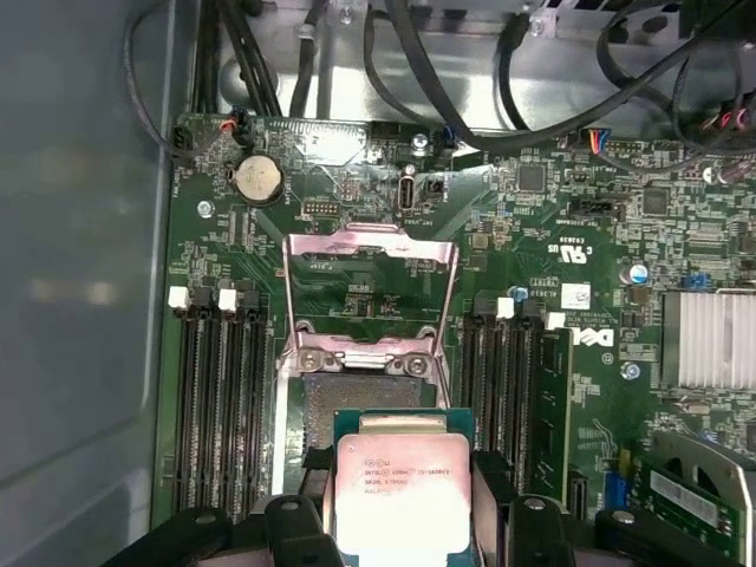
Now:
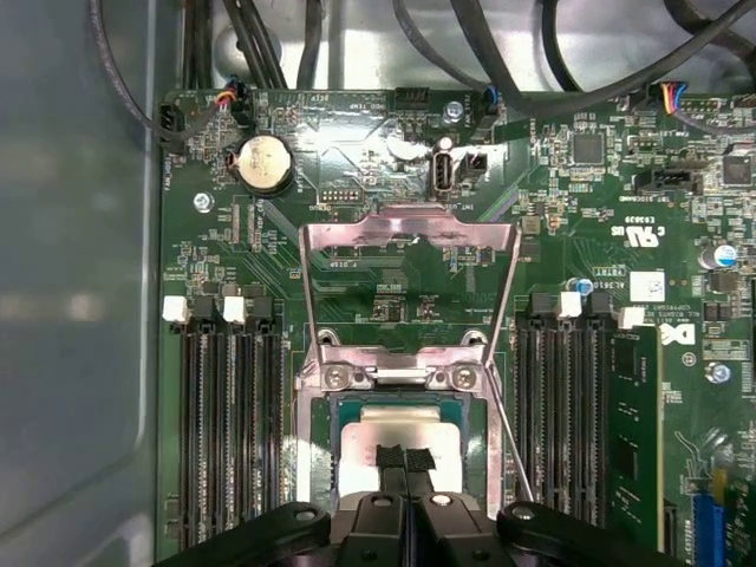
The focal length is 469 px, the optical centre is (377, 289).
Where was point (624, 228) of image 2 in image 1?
[558, 246]
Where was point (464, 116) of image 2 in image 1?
[428, 146]
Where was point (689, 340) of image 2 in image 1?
[608, 343]
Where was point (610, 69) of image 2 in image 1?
[556, 110]
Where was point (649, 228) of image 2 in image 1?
[579, 247]
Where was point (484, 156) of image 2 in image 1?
[442, 182]
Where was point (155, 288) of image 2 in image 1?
[161, 279]
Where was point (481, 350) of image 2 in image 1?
[431, 343]
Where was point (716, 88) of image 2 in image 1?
[647, 130]
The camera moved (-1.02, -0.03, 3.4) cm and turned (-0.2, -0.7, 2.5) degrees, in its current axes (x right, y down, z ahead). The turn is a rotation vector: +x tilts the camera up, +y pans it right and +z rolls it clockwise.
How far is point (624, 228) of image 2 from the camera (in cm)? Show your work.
In image 1: (558, 246)
Lens distortion: small
Without the rotation = (558, 246) rotated by (0.2, 0.7, -2.5) degrees = (563, 236)
Disparity in x = 563 - 624 = -61 px
Pixels from centre = 563 - 377 = 186 px
Depth = (focal length * move right - pixels from centre * move ahead) / disparity = (469 * (-1.02) - 186 * 3.4) / (-61) = (-478.38 - 632.4) / (-61) = -1110.78 / (-61) = 18.2 cm
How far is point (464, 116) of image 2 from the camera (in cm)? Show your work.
In image 1: (428, 146)
Lens distortion: small
Without the rotation = (428, 146) rotated by (0.2, 0.7, -2.5) degrees = (428, 142)
Disparity in x = 428 - 464 = -36 px
Pixels from centre = 428 - 377 = 51 px
Depth = (focal length * move right - pixels from centre * move ahead) / disparity = (469 * (-1.02) - 51 * 3.4) / (-36) = (-478.38 - 173.4) / (-36) = -651.78 / (-36) = 18.1 cm
